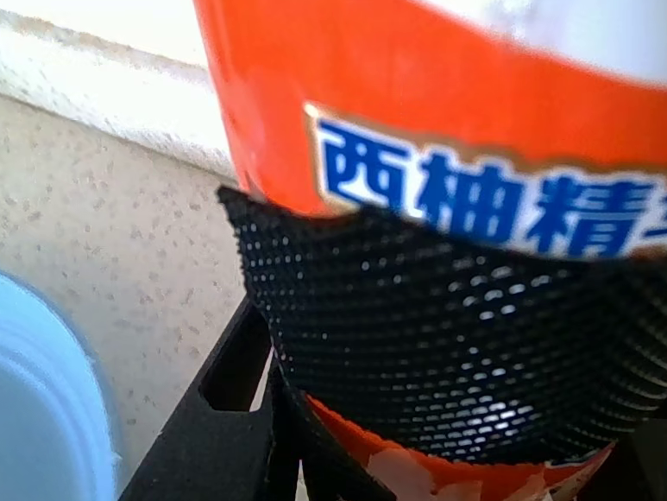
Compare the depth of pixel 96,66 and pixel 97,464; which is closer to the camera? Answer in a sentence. The closer one is pixel 97,464.
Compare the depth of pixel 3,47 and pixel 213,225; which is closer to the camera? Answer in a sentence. The closer one is pixel 213,225.
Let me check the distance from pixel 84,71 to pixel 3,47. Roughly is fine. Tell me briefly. Looks like 2 inches.
